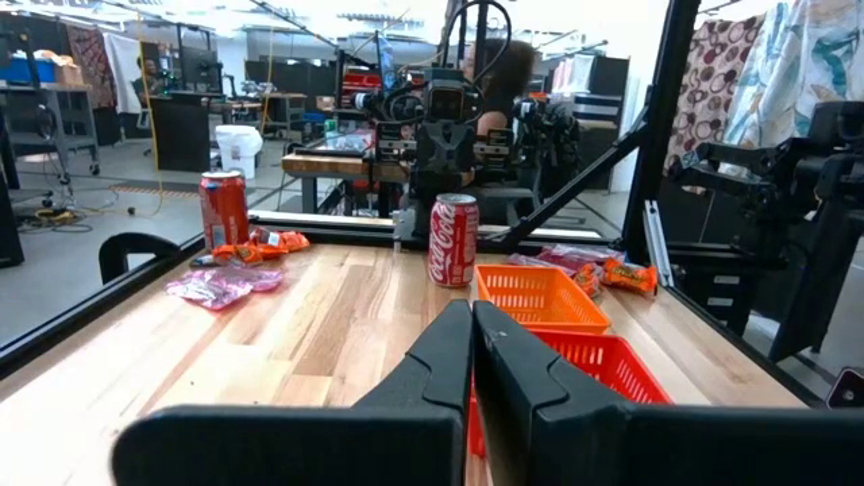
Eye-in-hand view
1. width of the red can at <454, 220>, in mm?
63 mm
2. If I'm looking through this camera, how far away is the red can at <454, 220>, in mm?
584 mm
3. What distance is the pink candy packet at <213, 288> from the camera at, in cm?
56.2 cm
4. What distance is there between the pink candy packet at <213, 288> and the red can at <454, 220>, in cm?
32.4 cm
